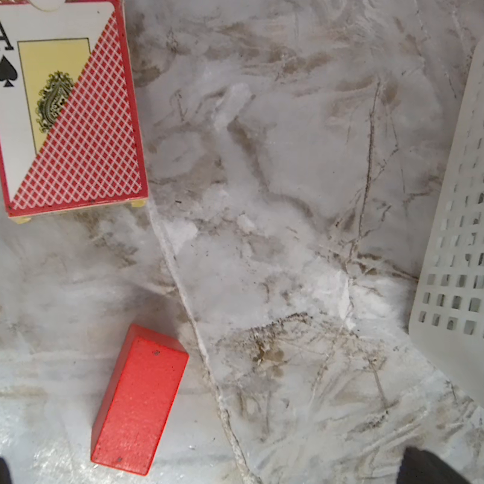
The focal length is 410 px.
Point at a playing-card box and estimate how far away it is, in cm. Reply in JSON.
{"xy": [50, 35], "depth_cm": 18.2}
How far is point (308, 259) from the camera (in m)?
0.236
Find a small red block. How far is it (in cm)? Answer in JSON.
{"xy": [150, 364], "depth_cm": 18.7}
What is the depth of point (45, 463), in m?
0.203
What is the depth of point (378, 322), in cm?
24.9
